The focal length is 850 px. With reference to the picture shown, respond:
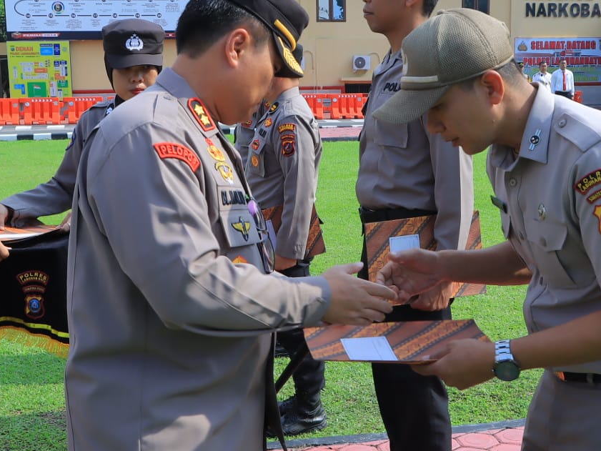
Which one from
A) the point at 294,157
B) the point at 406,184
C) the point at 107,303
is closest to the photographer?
the point at 107,303

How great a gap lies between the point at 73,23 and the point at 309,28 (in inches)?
295

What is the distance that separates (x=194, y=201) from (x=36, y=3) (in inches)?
1058

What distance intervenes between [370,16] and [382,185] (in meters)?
0.71

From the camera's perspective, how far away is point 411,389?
10.2 ft

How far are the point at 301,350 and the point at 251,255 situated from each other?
1.12 ft

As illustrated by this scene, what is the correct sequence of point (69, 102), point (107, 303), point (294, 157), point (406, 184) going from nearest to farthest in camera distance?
point (107, 303)
point (406, 184)
point (294, 157)
point (69, 102)

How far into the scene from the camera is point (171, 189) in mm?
1762

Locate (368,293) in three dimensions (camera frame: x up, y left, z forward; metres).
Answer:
(-0.16, -0.16, 2.01)

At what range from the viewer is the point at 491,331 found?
18.7 ft

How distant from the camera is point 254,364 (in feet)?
6.75

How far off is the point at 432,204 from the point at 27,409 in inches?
108

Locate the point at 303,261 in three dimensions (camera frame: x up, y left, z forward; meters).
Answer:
(-0.20, -0.02, 4.74)

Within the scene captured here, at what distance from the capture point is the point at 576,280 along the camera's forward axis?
6.26 feet

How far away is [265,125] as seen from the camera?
178 inches

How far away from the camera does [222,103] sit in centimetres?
202

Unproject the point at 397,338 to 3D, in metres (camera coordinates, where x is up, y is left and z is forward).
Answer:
(-0.29, -0.25, 2.16)

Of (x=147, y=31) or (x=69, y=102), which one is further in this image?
(x=69, y=102)

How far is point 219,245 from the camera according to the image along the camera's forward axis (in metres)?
1.89

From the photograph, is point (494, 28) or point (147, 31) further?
point (147, 31)

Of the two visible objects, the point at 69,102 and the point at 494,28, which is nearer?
the point at 494,28

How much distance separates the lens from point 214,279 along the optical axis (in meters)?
1.77

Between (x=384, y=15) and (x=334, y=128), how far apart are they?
1884 centimetres
